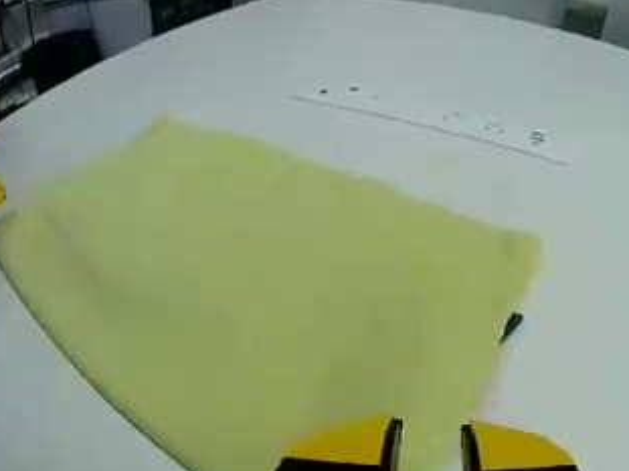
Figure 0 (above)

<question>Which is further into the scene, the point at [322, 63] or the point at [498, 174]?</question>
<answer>The point at [322, 63]</answer>
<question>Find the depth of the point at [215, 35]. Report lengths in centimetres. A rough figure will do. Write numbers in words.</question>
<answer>Sixty-eight centimetres</answer>
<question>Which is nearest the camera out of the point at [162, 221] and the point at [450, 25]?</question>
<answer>The point at [162, 221]</answer>
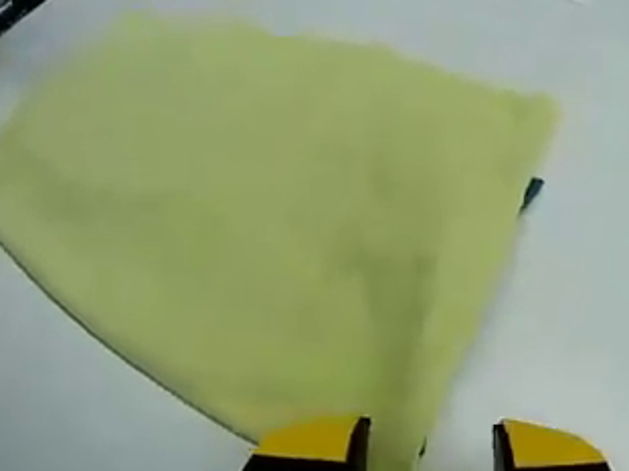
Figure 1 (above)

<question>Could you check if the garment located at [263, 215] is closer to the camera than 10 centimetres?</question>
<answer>No</answer>
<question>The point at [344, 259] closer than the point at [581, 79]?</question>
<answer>Yes</answer>
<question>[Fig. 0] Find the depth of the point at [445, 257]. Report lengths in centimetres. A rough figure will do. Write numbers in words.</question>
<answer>Twenty-four centimetres</answer>
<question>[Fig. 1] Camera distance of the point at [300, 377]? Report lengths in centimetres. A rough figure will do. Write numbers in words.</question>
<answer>Fifteen centimetres</answer>
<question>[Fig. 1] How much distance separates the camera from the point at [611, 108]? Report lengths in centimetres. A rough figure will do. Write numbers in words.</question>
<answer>Twenty-one centimetres</answer>
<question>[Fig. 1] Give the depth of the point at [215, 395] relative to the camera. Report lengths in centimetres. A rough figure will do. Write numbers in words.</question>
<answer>Fifteen centimetres</answer>
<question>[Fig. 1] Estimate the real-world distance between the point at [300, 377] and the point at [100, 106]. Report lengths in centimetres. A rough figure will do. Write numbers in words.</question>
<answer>Twenty-four centimetres</answer>
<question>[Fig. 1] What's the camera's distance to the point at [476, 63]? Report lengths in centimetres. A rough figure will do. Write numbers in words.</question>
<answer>Twenty-four centimetres</answer>
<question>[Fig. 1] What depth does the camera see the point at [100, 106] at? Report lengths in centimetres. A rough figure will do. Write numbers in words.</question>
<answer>Twenty-seven centimetres</answer>
